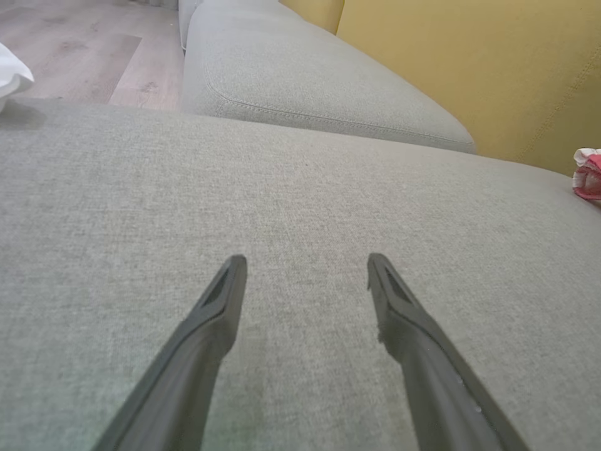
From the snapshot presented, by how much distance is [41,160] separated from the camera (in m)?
0.159

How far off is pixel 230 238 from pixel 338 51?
2.566 ft

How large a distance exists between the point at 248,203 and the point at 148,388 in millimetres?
117

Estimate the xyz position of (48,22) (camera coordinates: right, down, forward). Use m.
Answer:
(-1.379, -1.116, 1.661)

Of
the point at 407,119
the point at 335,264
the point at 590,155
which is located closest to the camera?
the point at 335,264

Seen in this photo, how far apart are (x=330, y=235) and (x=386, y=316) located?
0.082 m

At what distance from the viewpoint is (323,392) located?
0.099m

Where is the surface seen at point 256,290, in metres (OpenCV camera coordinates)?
(-0.018, 0.026, 0.123)

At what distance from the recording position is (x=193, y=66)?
0.618m

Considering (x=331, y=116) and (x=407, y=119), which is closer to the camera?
(x=331, y=116)

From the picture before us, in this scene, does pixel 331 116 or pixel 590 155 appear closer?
pixel 590 155

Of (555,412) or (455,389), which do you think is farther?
(555,412)

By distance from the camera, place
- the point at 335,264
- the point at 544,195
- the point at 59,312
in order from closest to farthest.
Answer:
the point at 59,312, the point at 335,264, the point at 544,195

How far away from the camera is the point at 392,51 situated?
3.273 ft

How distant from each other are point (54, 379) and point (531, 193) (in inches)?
15.25

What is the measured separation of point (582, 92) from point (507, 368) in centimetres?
65.8

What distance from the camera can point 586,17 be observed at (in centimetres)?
50.3

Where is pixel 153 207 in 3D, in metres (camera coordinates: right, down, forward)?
(-0.070, -0.008, 0.148)

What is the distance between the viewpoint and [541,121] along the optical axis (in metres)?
0.578

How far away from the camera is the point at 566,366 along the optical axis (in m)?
0.131

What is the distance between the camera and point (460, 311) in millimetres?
141

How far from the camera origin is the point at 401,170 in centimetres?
25.8
